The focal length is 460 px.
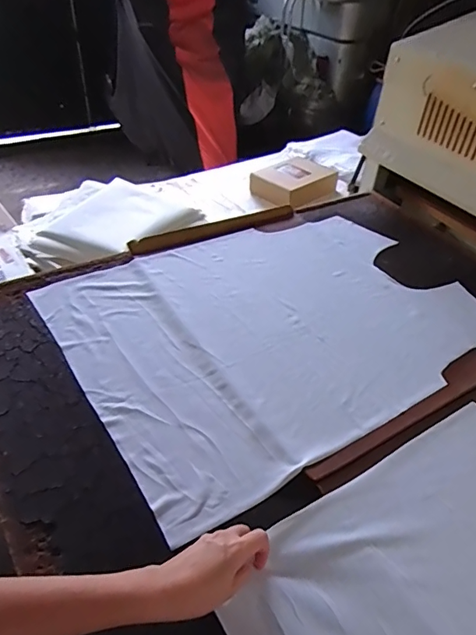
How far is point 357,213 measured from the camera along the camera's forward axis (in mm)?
1149

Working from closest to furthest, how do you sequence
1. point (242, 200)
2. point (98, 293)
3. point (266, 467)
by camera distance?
point (266, 467)
point (98, 293)
point (242, 200)

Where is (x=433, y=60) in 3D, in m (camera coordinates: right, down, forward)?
(0.437, -0.567, 1.048)

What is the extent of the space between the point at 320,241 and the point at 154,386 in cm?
53.0

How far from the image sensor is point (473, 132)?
1.01m

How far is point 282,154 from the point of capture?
2025 millimetres

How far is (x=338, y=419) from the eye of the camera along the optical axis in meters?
0.66

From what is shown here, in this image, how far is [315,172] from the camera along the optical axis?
171.6cm

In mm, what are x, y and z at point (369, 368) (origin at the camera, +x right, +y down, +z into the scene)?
(216, 84, 743)

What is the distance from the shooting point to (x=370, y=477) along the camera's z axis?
58.5cm

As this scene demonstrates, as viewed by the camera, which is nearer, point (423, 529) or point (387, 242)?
point (423, 529)

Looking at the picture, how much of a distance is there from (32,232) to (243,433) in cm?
98.4

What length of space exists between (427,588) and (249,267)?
64.3cm

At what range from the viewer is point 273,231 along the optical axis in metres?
1.05

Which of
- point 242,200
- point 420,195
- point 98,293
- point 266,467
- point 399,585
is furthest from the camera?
point 242,200

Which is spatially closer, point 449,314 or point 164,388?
point 164,388

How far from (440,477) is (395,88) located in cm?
95.3

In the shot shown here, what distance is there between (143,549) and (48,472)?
0.16m

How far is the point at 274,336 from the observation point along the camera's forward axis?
790mm

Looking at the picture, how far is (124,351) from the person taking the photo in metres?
0.75

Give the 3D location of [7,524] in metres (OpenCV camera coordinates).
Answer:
(-0.264, 0.238, 0.526)

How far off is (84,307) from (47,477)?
34.0cm
